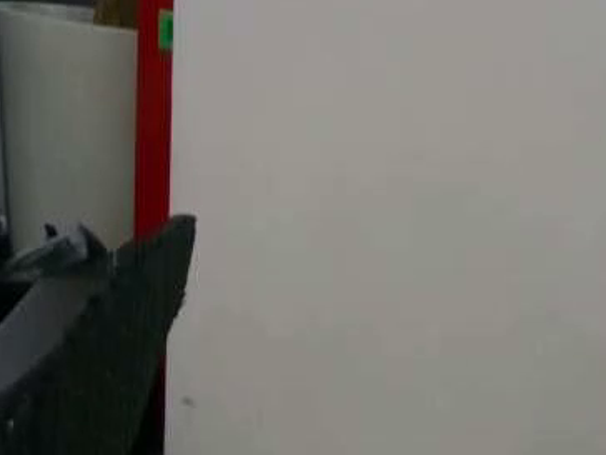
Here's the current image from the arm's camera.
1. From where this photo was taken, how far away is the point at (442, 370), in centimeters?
It's 53.1 cm away.
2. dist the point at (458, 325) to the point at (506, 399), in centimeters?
Around 7.2 cm.
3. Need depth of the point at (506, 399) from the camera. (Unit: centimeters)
Roughly 50.7 cm.
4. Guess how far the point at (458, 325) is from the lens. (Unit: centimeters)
Approximately 51.6 cm.
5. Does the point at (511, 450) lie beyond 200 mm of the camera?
yes
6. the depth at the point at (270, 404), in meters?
The depth is 0.621 m.
